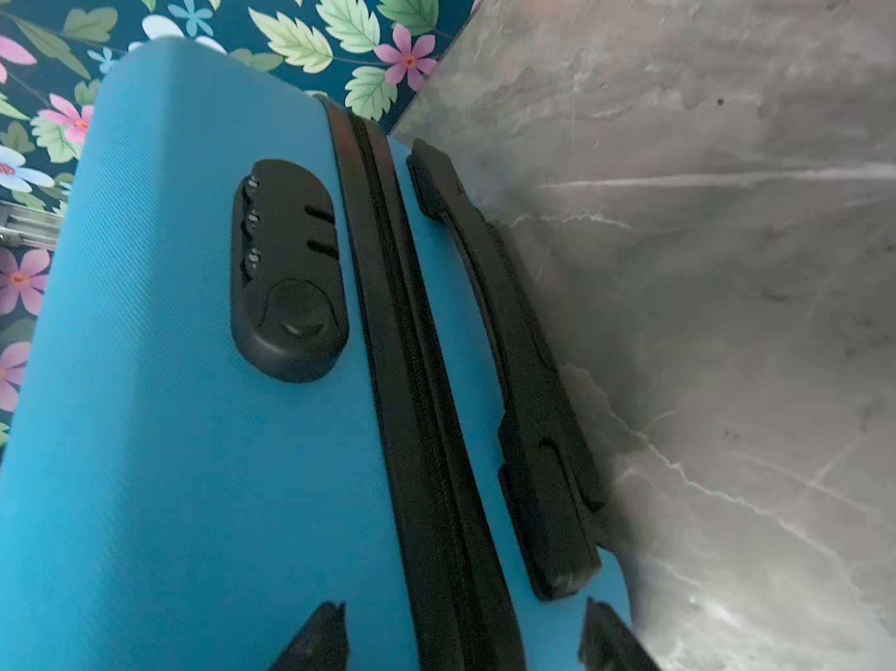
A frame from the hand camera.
If motion from the handle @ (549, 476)'s position to the black lock's position continued one more equal step, would it end up to the left or right of the black lock? Return JSON.
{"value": "left"}
Sliding the handle toward the black lock? Push it left or right, as the camera sees it? Return JSON.
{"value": "left"}
